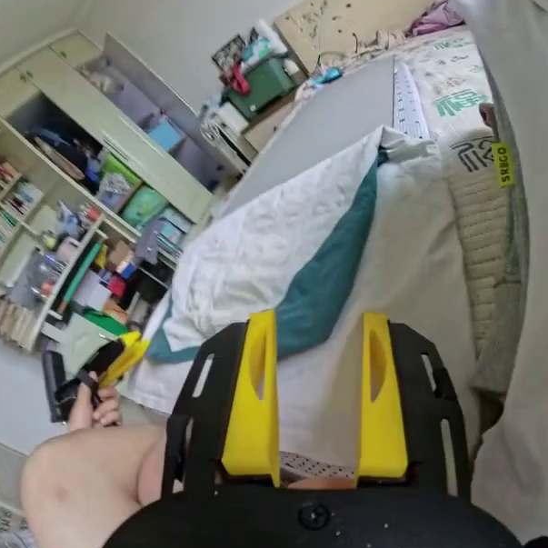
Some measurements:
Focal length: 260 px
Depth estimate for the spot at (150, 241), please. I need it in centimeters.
156.0 centimeters
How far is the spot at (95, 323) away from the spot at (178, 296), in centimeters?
179.4 centimeters
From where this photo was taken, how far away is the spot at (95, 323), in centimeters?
172.7 centimeters
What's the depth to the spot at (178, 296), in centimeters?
43.9 centimeters
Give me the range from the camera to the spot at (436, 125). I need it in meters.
0.287 meters
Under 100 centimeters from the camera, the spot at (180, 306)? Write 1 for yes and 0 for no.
1
